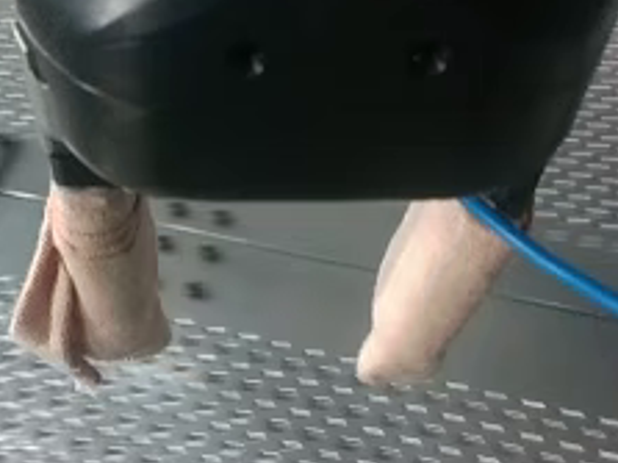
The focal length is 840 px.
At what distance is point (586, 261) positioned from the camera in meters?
0.54

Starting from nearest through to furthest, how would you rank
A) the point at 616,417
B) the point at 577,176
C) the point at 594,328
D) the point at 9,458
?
1. the point at 9,458
2. the point at 616,417
3. the point at 594,328
4. the point at 577,176

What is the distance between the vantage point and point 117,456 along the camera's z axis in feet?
1.46

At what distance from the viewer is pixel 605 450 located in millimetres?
460

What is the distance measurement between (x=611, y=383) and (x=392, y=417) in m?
0.12

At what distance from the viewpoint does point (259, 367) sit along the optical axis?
1.583ft

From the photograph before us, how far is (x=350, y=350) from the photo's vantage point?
49.2 cm

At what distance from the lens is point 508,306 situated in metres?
0.52

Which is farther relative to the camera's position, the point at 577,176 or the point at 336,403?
the point at 577,176

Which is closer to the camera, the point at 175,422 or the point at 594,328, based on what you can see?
the point at 175,422

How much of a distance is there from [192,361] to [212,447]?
5.6cm

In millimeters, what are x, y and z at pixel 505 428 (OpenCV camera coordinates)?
(106, 107, 465)

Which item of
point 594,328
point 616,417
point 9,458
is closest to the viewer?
point 9,458

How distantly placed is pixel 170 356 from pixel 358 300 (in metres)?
0.12

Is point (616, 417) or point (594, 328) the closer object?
point (616, 417)

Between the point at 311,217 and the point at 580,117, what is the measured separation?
0.21 m

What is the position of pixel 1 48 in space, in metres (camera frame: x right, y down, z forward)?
(-0.244, -0.146, 0.659)

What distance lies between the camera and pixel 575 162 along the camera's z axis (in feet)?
1.96

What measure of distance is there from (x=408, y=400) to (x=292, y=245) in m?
0.13

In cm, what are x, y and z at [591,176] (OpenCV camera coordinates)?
(18.8, -3.6, 59.0)

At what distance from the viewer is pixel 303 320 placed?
1.657 ft

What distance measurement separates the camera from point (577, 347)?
50.1 centimetres

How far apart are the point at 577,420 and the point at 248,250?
8.48 inches
